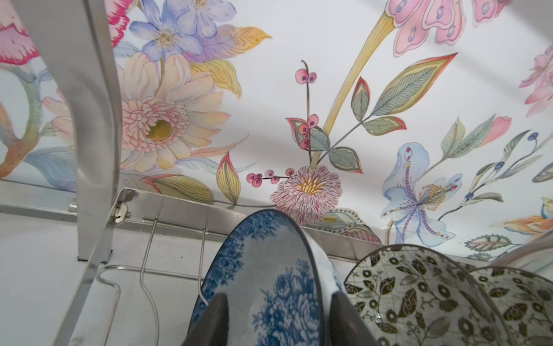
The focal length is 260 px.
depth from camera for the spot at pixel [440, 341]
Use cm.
20.2 centimeters.

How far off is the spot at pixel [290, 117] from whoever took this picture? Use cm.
25.3 centimeters.

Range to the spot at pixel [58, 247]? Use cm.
20.4 centimeters.

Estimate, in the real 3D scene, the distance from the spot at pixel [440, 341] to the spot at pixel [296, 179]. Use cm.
18.0 centimeters.

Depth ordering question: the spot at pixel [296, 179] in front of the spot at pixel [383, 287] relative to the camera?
Nope.

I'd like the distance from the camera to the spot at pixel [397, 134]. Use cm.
29.0 centimeters.

